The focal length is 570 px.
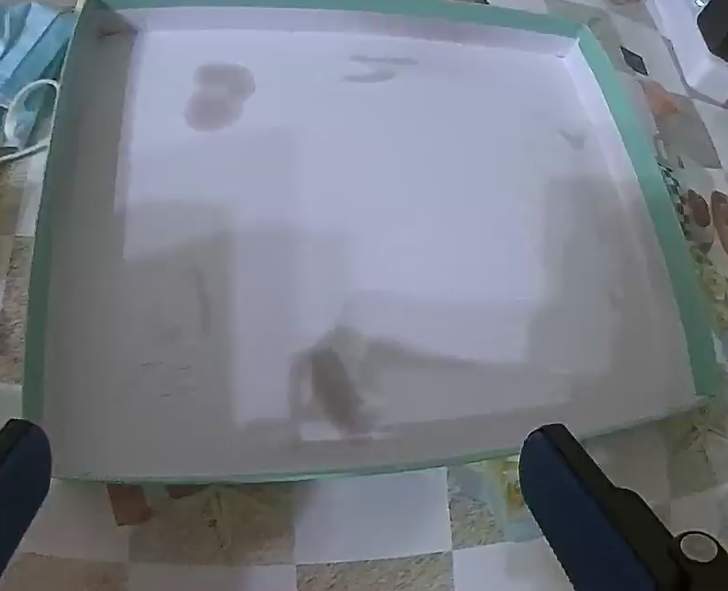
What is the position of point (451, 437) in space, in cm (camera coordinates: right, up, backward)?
(3.6, -5.7, -22.1)

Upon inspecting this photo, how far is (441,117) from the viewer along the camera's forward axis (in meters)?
0.280

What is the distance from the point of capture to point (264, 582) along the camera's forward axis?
0.185 m

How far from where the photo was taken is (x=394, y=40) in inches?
11.58

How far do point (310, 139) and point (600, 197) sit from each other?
160 millimetres

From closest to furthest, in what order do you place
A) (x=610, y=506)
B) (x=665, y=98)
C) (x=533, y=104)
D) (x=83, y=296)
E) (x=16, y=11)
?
(x=610, y=506) → (x=83, y=296) → (x=16, y=11) → (x=533, y=104) → (x=665, y=98)

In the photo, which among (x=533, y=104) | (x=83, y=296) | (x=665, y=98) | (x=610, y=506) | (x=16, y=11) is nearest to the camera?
(x=610, y=506)

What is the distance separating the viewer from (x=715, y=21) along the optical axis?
33.8 centimetres

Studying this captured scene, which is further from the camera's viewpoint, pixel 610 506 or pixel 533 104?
pixel 533 104

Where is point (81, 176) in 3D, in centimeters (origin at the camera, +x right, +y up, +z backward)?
(-12.4, 5.2, -22.2)

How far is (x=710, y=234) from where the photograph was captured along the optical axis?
310 mm

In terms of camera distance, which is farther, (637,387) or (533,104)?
(533,104)

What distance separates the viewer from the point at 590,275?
0.874ft

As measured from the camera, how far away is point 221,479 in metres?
0.180

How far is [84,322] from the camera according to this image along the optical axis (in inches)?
7.95

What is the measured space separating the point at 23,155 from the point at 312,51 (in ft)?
0.515

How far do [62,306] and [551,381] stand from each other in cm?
21.0

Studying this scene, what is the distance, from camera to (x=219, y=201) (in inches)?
9.21

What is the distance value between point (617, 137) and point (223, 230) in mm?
225

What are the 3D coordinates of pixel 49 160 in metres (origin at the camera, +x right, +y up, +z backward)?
(-0.124, 0.053, -0.194)

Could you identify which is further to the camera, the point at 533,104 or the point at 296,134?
the point at 533,104

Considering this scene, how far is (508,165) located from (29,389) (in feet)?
0.787

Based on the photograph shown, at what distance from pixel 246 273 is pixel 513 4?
265 mm
